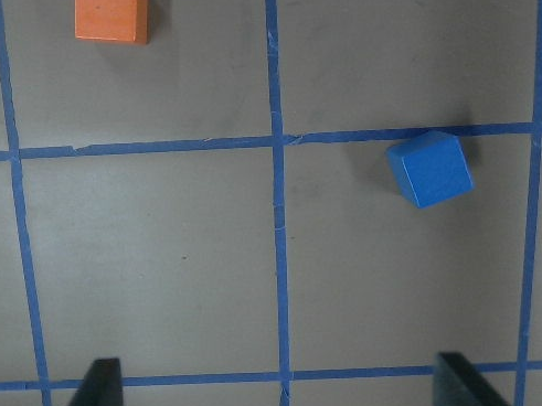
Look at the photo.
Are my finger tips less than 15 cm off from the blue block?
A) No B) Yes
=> A) No
